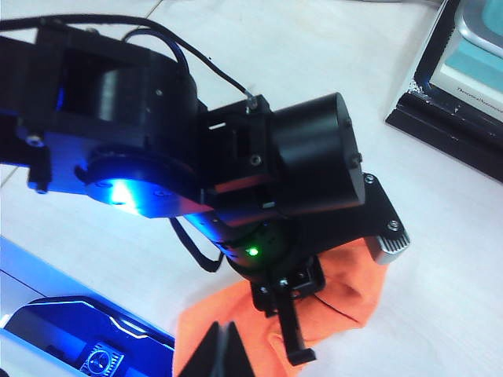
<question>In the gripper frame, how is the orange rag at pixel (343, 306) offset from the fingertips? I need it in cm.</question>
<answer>Right: 8cm, down: 18cm and forward: 16cm.</answer>
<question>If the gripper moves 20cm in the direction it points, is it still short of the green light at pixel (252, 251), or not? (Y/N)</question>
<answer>N.</answer>
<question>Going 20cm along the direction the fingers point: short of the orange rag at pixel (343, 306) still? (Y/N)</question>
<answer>N.</answer>
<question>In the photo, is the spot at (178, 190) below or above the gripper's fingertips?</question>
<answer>Above.</answer>
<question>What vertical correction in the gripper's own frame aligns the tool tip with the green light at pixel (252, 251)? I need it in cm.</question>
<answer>Down: 8cm.</answer>
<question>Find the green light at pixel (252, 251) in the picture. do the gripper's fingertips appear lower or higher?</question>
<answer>Lower.</answer>
